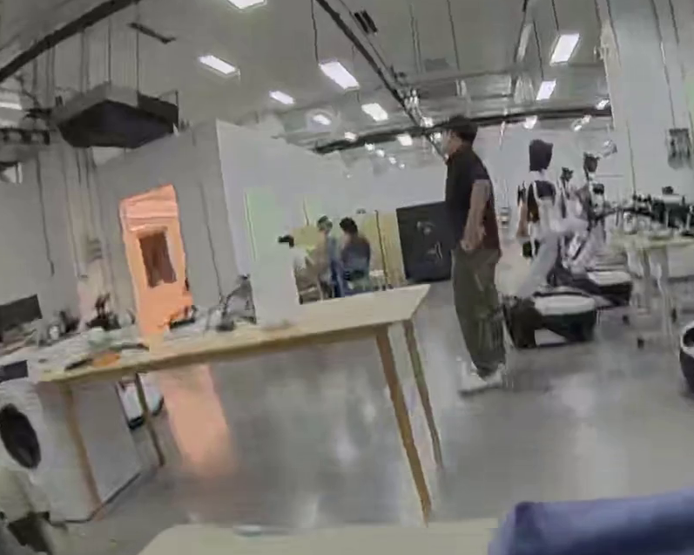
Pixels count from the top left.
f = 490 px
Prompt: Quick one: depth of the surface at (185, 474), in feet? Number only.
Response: 8.4

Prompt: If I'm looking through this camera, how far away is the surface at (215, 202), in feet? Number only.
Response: 22.8

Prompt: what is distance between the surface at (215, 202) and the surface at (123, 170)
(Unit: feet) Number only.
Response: 6.2

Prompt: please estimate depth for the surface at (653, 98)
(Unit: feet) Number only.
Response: 15.4

